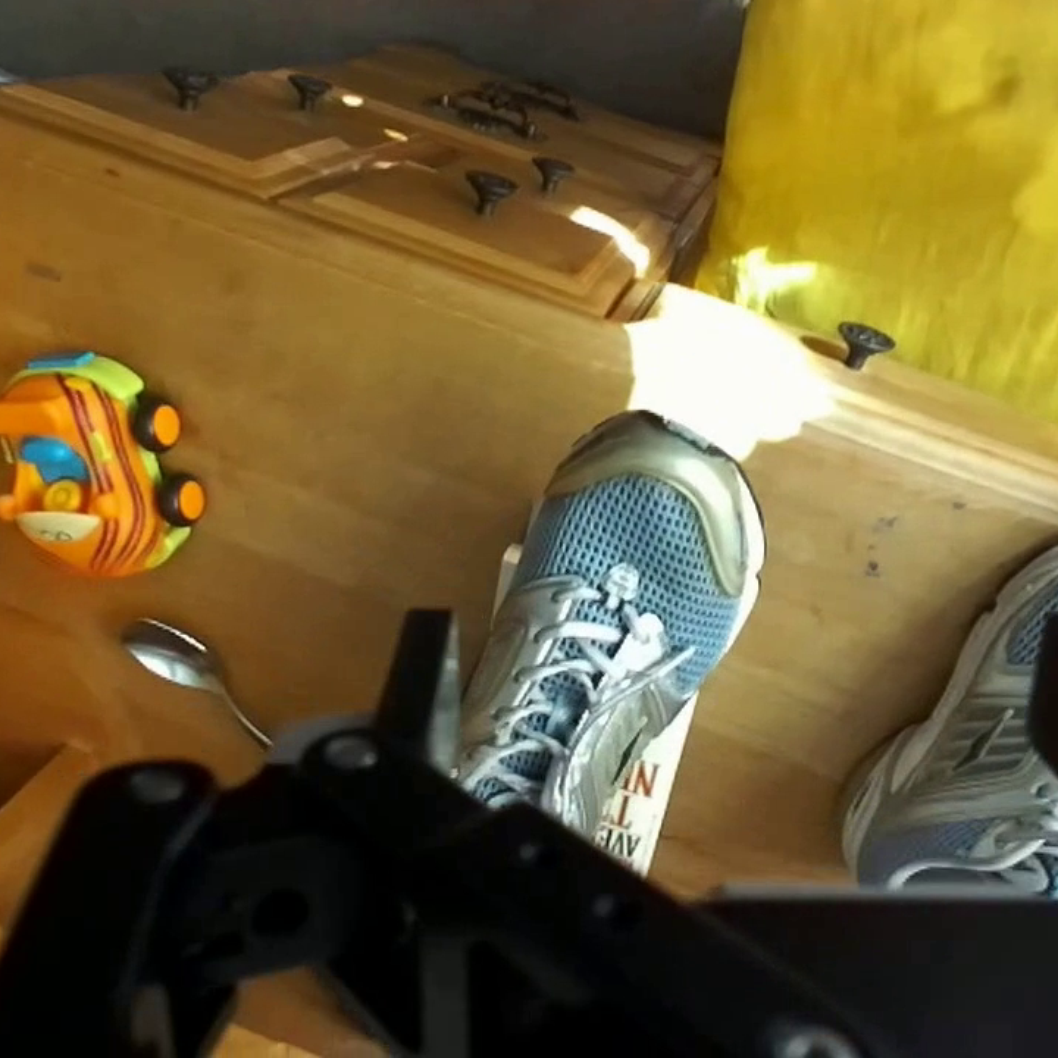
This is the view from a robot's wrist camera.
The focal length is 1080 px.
<question>To drag the blue-grey running shoe away from the orange toy car, should I pull it leftward in the picture?</question>
<answer>no</answer>
<question>In the image, which direction should the blue-grey running shoe be nudged to increase its distance from the orange toy car, left or right?</question>
<answer>right</answer>
